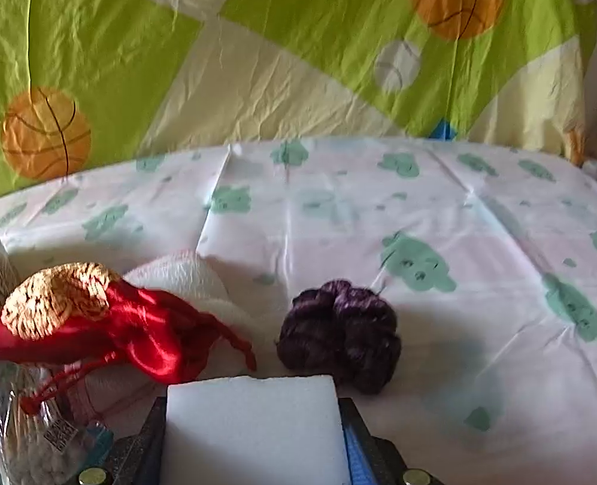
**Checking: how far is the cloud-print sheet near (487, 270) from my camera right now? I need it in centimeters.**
22.2

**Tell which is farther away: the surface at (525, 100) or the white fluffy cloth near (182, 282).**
surface at (525, 100)

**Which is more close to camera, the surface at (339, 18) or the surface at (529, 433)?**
surface at (529, 433)

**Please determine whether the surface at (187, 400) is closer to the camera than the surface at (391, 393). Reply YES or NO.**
YES

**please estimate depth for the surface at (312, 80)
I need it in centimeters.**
41.7

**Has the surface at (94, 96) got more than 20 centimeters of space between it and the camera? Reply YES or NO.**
YES

